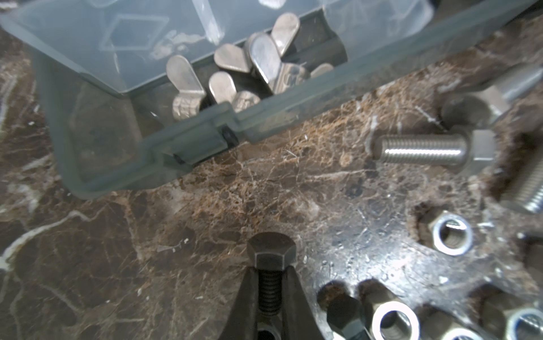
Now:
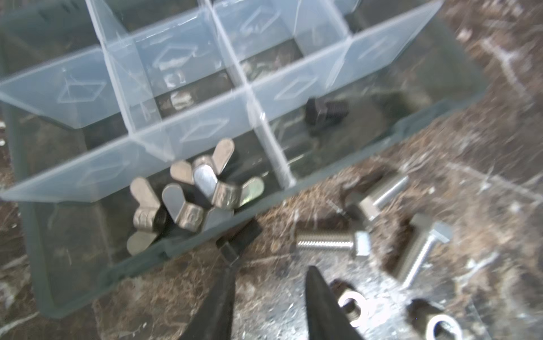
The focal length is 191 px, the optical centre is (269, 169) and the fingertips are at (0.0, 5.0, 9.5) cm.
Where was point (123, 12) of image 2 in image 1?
out of view
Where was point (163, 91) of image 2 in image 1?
out of view
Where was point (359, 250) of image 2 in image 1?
[478, 154]
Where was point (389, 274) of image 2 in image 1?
[495, 200]
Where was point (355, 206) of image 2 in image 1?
[472, 98]
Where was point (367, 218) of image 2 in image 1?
[491, 113]
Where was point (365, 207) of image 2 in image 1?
[490, 99]
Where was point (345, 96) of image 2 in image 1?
out of view
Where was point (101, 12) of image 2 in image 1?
out of view
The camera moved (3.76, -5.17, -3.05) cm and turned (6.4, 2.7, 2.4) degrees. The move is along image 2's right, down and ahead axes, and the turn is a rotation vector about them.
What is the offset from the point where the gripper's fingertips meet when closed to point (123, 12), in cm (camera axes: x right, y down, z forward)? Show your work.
In image 1: out of view, so can't triangulate
Depth ≈ 16.1 cm
Right of the camera ≈ -12.4 cm
Down from the camera ≈ -12.4 cm
From the fingertips = (right, down, depth) − fingertips = (-12.4, -12.4, 16.1) − (0.0, 5.0, 9.5) = (-12.4, -17.4, 6.6) cm
Would the fingertips close on that exact spot? no
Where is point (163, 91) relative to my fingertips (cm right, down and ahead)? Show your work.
In image 1: out of view, so can't triangulate
Depth ≈ 17.2 cm
Right of the camera ≈ -9.6 cm
Down from the camera ≈ -6.6 cm
From the fingertips = (right, down, depth) − fingertips = (-9.6, -6.6, 17.2) − (0.0, 5.0, 9.5) = (-9.6, -11.6, 7.7) cm
Would the fingertips close on that exact spot? no
